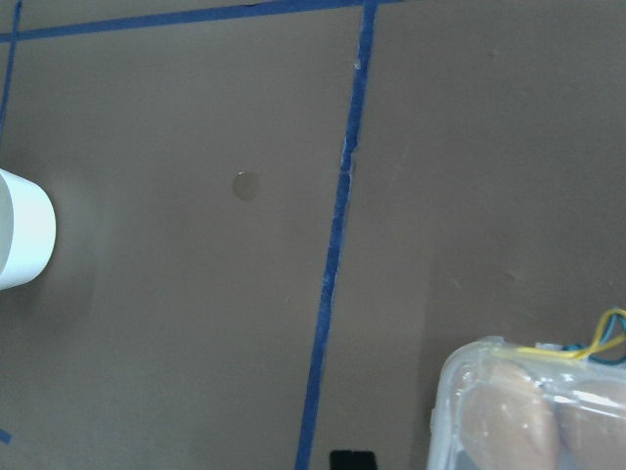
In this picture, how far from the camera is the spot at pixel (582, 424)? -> 19.3 cm
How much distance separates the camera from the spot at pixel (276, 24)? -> 33.2 cm
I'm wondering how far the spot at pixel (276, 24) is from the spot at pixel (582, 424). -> 30.8 cm
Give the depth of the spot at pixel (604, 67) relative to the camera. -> 23.8 cm
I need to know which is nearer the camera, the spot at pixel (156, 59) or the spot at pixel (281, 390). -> The spot at pixel (281, 390)
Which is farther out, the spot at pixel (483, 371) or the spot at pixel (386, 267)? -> The spot at pixel (386, 267)
